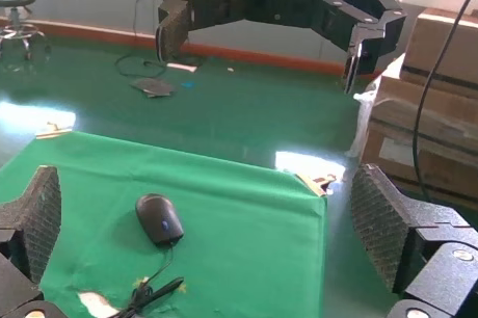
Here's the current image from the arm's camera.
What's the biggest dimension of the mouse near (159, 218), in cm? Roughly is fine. About 10 centimetres.
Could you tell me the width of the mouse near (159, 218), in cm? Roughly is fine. About 6 centimetres.
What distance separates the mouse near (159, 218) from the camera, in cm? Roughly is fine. About 72 centimetres.
